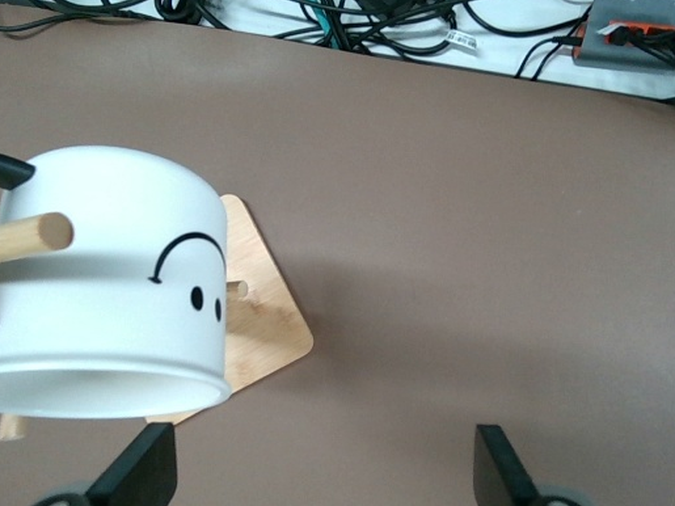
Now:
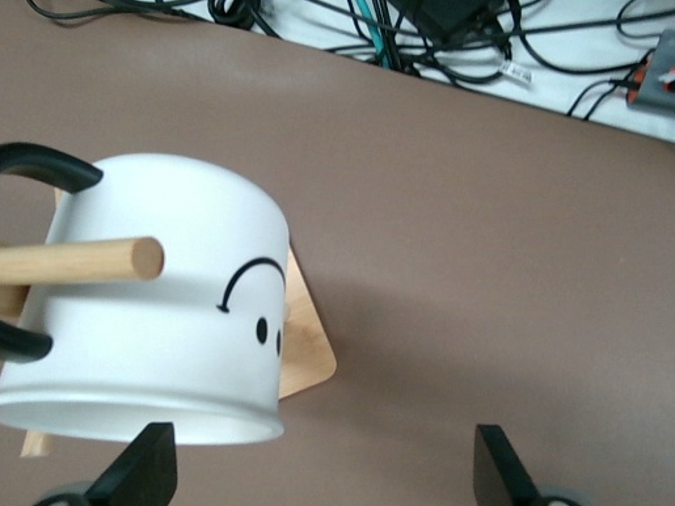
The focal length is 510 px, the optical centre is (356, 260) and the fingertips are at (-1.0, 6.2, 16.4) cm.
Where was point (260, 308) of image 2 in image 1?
[194, 278]
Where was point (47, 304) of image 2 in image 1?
out of view
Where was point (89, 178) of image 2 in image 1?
[22, 174]
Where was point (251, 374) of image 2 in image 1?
[189, 337]
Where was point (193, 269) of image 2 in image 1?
[123, 246]
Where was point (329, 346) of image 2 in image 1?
[304, 323]
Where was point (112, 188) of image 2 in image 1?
[43, 181]
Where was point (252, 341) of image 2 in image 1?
[187, 308]
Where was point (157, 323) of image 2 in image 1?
[92, 296]
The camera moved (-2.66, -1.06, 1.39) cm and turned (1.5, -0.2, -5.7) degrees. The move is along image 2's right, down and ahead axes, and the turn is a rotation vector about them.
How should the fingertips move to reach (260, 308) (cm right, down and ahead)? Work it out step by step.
Match in image 1: (194, 278)
Lens distortion: small
Corrected for the turn = (194, 278) rotated by (-1.5, 0.2, 5.7) degrees = (194, 275)
Disparity in x = 194 - 260 = -66 px
Pixels from centre = 194 - 356 = -162 px
Depth = (focal length * move right - pixels from centre * move ahead) / disparity = (510 * (-2.66) - (-162) * 1.39) / (-66) = (-1356.6 - (-225.18)) / (-66) = -1131.42 / (-66) = 17.1 cm
Right of the camera = (x - centre x) * depth / focal length = (260 - 356) * 17.1 / 510 = -3.2 cm
Down from the camera = (y - centre y) * depth / focal length = (308 - 260) * 17.1 / 510 = 1.6 cm
Offset = (right, down, depth) - fingertips = (-3.2, 1.6, 17.1) - (-1.0, 6.2, 16.4) = (-2.2, -4.6, 0.7) cm
Between the fingers? no
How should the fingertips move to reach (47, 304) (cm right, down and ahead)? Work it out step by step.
Match in image 1: out of view, so can't triangulate
Estimated depth: about 14.8 cm
Right of the camera = (x - centre x) * depth / focal length = (47 - 356) * 14.8 / 510 = -9.0 cm
Down from the camera = (y - centre y) * depth / focal length = (304 - 260) * 14.8 / 510 = 1.3 cm
Offset = (right, down, depth) - fingertips = (-9.0, 1.3, 14.8) - (-1.0, 6.2, 16.4) = (-8.0, -4.9, -1.6) cm
Between the fingers? no
